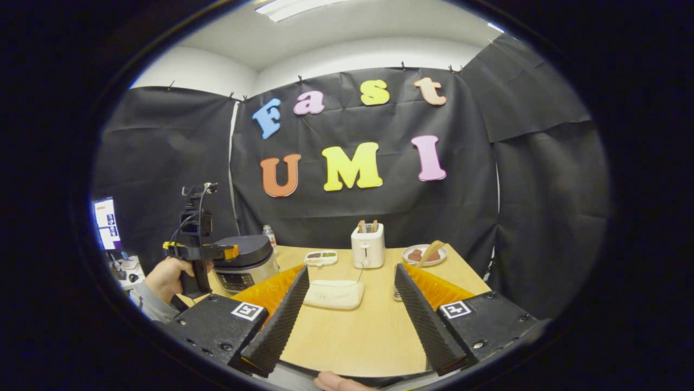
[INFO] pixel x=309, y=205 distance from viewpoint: 1.092 m
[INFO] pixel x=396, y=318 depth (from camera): 0.336 m
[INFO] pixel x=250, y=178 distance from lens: 1.128 m
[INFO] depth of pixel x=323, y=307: 0.420 m
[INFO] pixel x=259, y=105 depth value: 1.082 m
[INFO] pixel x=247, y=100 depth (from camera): 1.079 m
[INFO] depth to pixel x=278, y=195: 1.117 m
